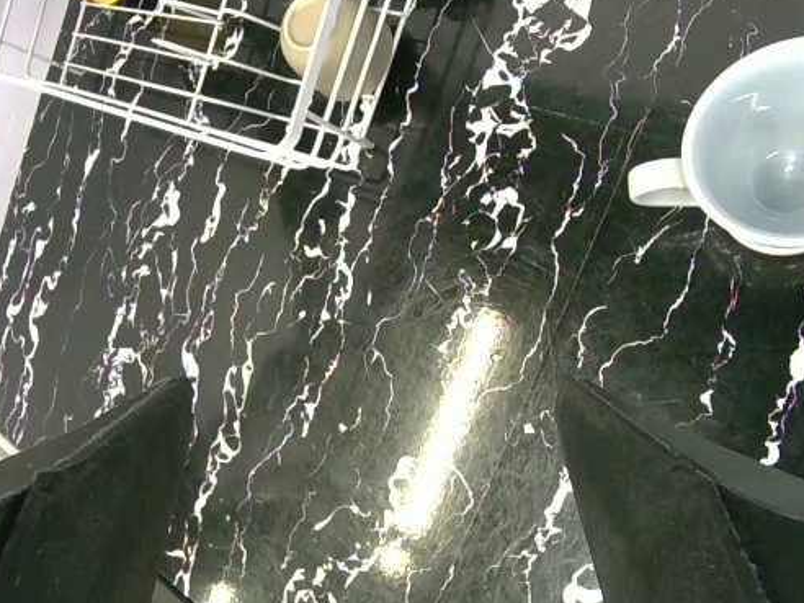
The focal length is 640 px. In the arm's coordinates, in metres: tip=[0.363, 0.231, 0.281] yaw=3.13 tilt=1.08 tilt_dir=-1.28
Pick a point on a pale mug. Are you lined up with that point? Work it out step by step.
Pale mug: pixel (786, 162)
Where the gripper would land if it went straight down: (595, 391)
Gap right in the picture ≈ 0.106 m
Gap up in the picture ≈ 0.115 m
Picture right, in the arm's axes = (cos(yaw), sin(yaw)) = (cos(3.13), sin(3.13)) = (-1.000, 0.012)
Picture up, in the arm's axes = (-sin(yaw), cos(yaw)) = (-0.012, -1.000)
Move = gap right × picture right + gap up × picture up = 0.106 × (-1.000, 0.012) + 0.115 × (-0.012, -1.000) = (-0.107, -0.114) m
Target = tip + move = (0.363, 0.231) + (-0.107, -0.114) = (0.256, 0.117) m
Length of the move = √((-0.107)² + (-0.114)²) = 0.156 m
Lined up (within 0.02 m)? 0.156 ≥ 0.02, so no
